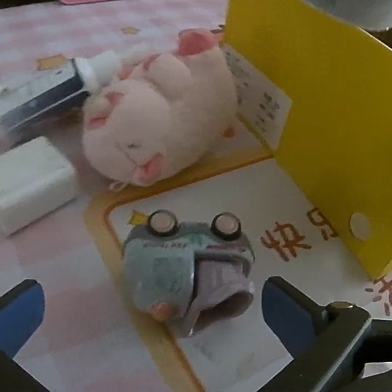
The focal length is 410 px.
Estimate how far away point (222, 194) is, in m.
0.260
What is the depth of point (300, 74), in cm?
24.3
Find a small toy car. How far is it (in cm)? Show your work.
Location: (189, 264)
Edge pixels: (122, 270), (250, 276)
Span in pixels = sqrt((250 - 122)**2 + (276 - 270)**2) = 128 px
Real span ~ 5.8 cm
Distance = focal length * real span / span in pixels = 410 * 5.8 / 128 = 18.6 cm
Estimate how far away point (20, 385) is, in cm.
6.4
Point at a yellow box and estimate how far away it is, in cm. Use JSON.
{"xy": [345, 114], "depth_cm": 21.5}
